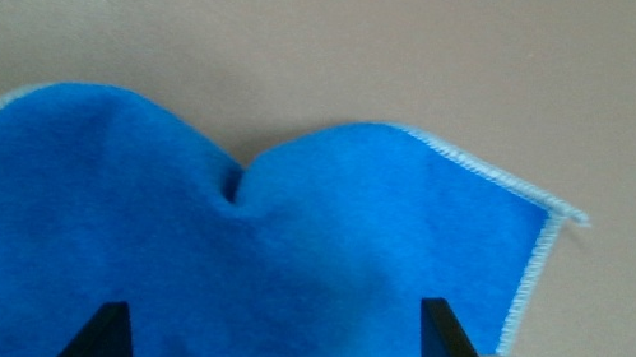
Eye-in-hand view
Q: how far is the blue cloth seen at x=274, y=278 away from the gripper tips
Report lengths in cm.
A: Approx. 1.1 cm
